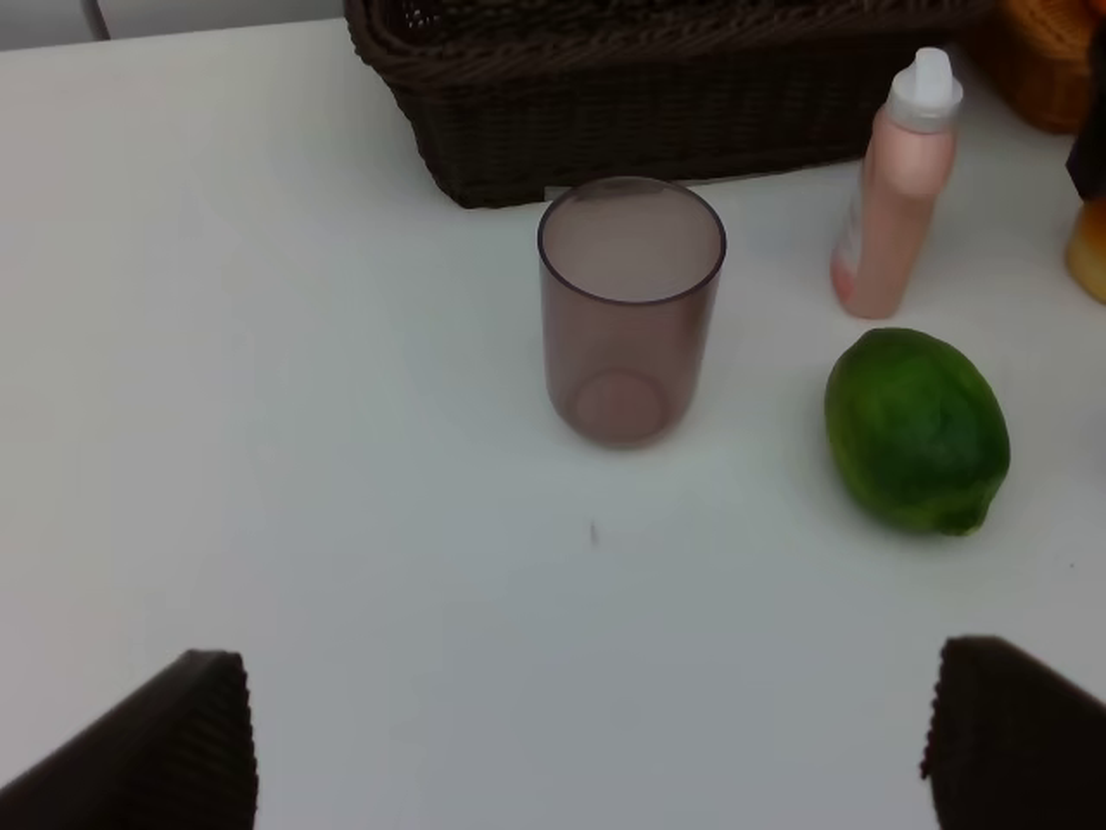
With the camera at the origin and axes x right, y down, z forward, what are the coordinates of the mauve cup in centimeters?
(3.4, -6.5, 43.6)

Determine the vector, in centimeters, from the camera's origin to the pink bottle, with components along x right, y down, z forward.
(14.9, -10.5, 43.7)

